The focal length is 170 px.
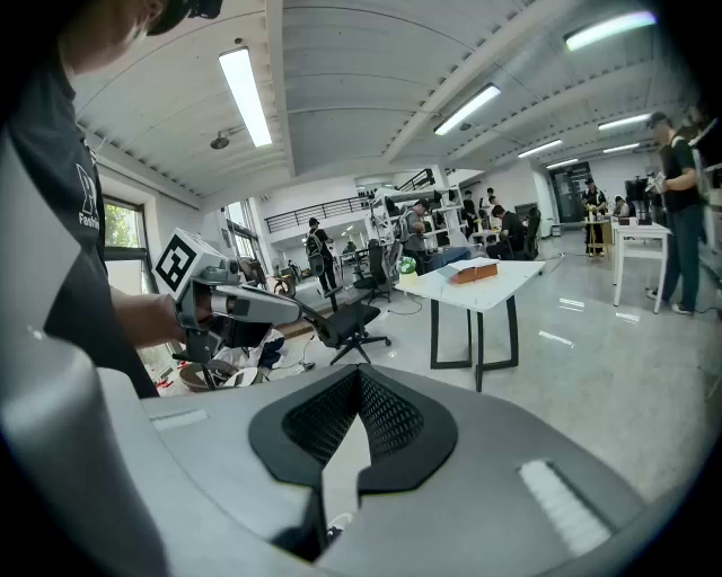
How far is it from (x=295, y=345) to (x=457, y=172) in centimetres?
717.6

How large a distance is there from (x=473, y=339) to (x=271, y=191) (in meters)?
3.806

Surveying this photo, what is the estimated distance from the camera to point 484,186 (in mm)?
4729

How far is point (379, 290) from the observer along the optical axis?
3.260 metres

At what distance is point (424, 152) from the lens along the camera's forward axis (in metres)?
3.269

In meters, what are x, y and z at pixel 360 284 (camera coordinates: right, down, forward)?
(-0.054, 0.034, 3.203)

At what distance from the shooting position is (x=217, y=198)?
2.388 metres

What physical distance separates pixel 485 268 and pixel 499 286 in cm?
17.2

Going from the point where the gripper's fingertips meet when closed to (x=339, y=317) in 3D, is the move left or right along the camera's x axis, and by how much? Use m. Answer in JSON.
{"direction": "left", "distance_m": 0.233}

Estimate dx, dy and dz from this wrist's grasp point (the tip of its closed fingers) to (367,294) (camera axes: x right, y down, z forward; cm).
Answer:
(3.9, 4.7, 130.6)

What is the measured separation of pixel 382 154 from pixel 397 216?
1557mm

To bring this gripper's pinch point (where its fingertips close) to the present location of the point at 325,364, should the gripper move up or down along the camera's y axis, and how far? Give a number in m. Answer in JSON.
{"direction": "down", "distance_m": 0.802}

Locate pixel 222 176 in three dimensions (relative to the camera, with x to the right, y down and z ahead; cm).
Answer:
(-231.1, -175.4, 205.4)

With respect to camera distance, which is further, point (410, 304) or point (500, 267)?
point (410, 304)

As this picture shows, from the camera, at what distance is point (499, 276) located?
76.1 centimetres

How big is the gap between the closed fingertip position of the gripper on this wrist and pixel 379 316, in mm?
2439

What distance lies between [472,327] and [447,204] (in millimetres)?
3216

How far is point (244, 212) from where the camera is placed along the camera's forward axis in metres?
5.625

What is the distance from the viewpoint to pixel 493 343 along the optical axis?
4.075 feet

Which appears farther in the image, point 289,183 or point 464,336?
point 289,183

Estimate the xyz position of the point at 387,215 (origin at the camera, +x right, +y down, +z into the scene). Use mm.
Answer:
(418, -1160, 2819)

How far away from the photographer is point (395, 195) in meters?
2.847

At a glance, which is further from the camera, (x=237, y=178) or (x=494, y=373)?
(x=237, y=178)

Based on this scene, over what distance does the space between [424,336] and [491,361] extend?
0.708 m

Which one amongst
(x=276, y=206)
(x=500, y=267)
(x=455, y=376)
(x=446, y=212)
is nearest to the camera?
(x=500, y=267)

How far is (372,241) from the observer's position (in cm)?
317.4

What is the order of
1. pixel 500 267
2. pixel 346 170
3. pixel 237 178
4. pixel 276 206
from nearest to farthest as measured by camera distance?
pixel 500 267 → pixel 237 178 → pixel 346 170 → pixel 276 206
